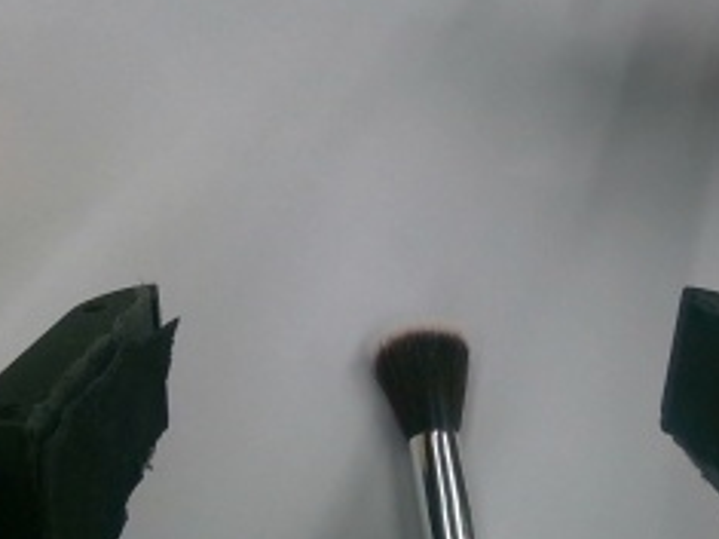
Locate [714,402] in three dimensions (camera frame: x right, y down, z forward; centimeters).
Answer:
(4.1, 1.5, 7.6)

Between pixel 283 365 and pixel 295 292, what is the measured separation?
1.01 inches

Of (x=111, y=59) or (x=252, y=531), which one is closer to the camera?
(x=252, y=531)

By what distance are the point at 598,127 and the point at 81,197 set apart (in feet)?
0.64

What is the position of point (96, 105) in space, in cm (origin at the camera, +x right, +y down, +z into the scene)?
(-9.8, -6.1, 24.7)

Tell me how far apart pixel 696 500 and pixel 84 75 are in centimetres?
25.3

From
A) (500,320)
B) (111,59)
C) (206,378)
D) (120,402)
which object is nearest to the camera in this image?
(120,402)

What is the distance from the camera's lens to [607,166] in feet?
0.83

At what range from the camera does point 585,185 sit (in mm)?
246

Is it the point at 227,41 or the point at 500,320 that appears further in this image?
the point at 227,41

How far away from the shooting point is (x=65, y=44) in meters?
0.27

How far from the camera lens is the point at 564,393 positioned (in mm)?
196

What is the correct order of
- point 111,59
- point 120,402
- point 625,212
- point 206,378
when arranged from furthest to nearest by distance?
point 111,59, point 625,212, point 206,378, point 120,402

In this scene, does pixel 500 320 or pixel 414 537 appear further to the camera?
pixel 500 320

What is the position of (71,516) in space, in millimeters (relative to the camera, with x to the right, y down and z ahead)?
(-30, 26, 69)

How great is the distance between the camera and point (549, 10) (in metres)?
0.31

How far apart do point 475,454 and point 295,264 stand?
0.08 metres

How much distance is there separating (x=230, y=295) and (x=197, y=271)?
0.55 inches

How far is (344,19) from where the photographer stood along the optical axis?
290mm

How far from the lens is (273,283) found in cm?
20.9

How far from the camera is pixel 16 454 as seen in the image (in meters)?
0.06

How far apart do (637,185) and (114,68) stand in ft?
0.67

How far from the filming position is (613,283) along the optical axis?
8.70 inches
